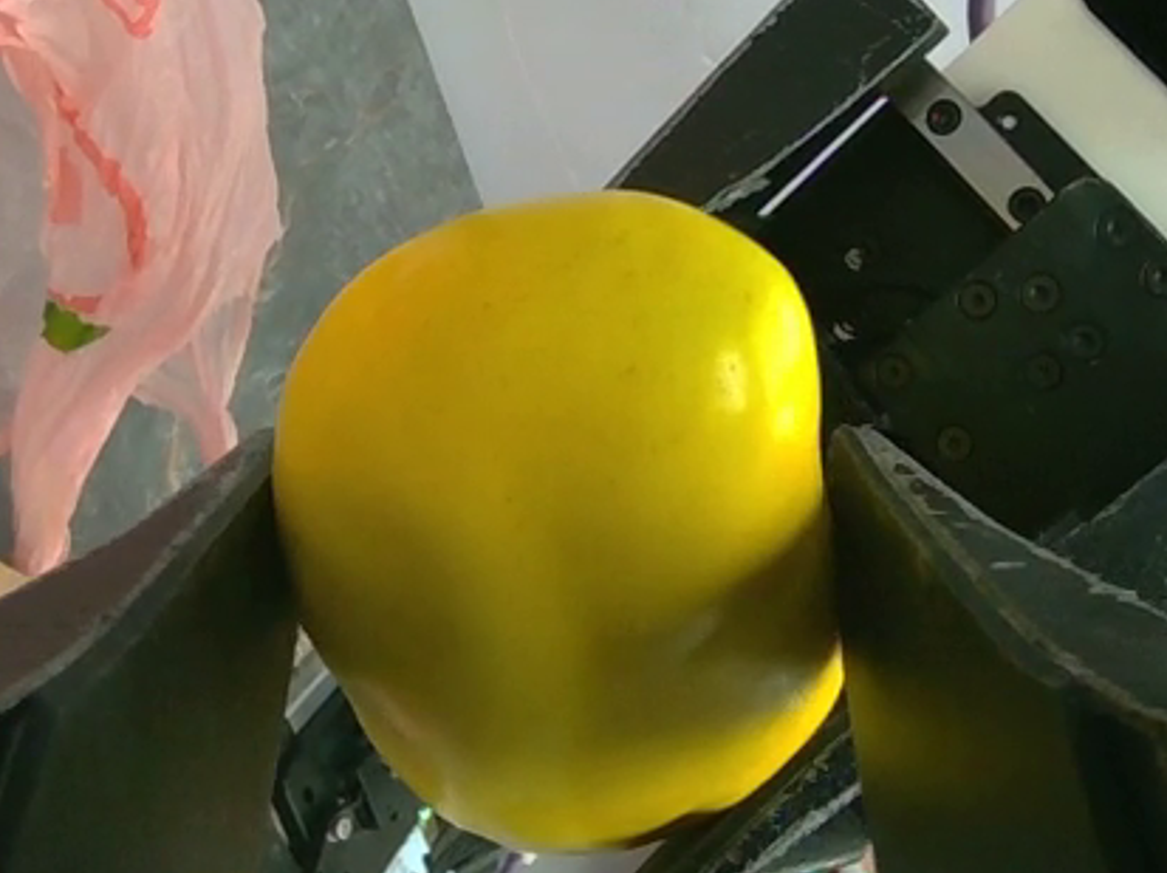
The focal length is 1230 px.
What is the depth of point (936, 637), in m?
0.10
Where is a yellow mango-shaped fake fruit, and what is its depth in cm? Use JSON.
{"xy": [546, 481], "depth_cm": 11.2}
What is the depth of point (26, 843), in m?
0.07
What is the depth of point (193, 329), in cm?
33.4
